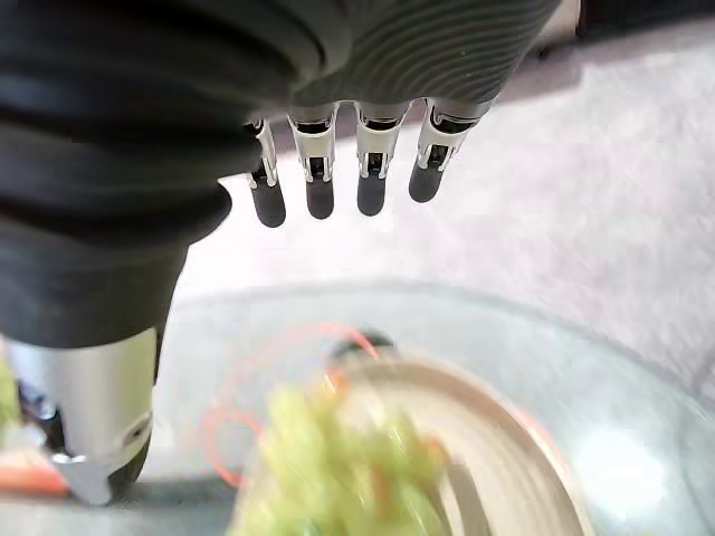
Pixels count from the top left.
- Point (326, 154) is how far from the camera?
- Close to 15.0 cm.
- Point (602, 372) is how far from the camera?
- Close to 22.4 cm.
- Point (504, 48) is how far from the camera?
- Close to 6.4 cm.
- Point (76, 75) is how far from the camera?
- Close to 3.7 cm.
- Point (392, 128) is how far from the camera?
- Close to 12.7 cm.
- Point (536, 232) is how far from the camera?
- Close to 59.4 cm.
